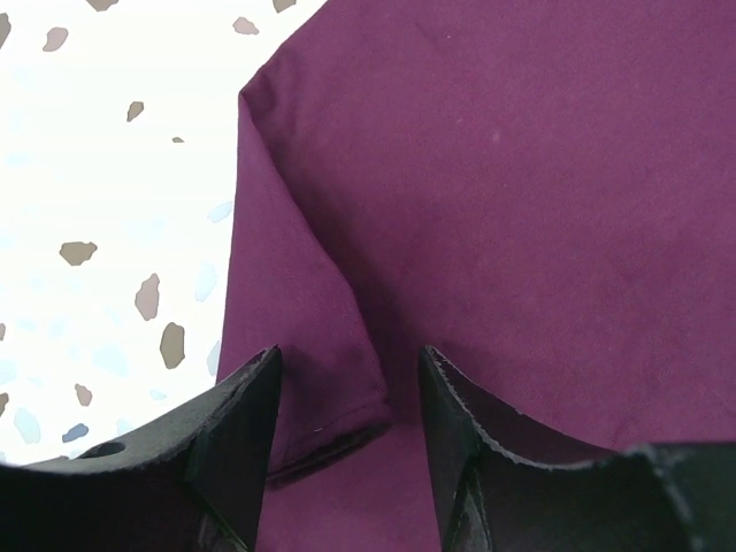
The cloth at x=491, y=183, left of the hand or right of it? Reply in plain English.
Right, that's it.
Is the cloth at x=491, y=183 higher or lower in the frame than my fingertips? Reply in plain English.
In the frame, the cloth at x=491, y=183 appears higher than the fingertips.
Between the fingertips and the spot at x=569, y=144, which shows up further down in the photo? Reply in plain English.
The fingertips are further down in the photo.
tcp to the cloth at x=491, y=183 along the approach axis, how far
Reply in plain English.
It's 1.9 in.
